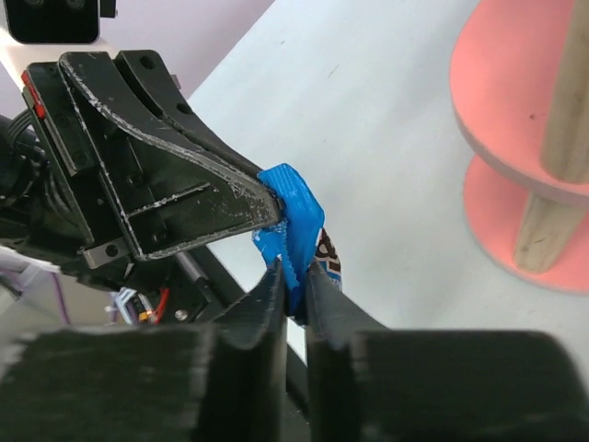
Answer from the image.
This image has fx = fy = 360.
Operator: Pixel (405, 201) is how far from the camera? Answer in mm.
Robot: 403
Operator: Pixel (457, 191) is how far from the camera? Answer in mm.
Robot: 381
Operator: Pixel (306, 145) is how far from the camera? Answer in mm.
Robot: 500
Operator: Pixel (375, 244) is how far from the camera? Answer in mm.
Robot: 400
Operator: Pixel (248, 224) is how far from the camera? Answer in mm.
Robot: 146
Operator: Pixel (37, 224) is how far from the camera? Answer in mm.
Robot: 261
